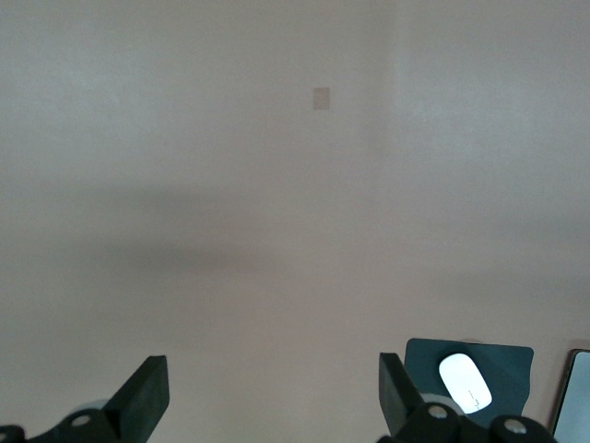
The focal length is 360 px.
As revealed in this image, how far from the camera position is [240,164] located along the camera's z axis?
0.53 metres

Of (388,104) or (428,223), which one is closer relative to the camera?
(388,104)

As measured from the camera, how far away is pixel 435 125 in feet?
1.65

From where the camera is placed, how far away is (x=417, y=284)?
55.5 centimetres

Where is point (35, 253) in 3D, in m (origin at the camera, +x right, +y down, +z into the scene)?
(-0.417, 0.044, 0.563)

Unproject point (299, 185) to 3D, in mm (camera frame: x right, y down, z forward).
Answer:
(2, -60, 528)

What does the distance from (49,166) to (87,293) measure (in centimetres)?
20.5

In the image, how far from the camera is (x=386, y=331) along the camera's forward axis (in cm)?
57.3

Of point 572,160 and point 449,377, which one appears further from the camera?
point 449,377

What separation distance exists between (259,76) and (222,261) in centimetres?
27.8

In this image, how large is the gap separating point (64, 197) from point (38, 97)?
146 mm

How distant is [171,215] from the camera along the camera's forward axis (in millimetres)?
543

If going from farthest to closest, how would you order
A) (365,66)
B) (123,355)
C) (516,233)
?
(123,355)
(516,233)
(365,66)

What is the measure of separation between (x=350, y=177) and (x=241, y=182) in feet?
0.53

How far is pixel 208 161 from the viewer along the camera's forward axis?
1.722ft

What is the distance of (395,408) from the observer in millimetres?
123

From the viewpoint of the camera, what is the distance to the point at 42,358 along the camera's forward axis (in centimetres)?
60.0

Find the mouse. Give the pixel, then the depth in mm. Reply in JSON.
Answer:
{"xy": [464, 383], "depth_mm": 561}
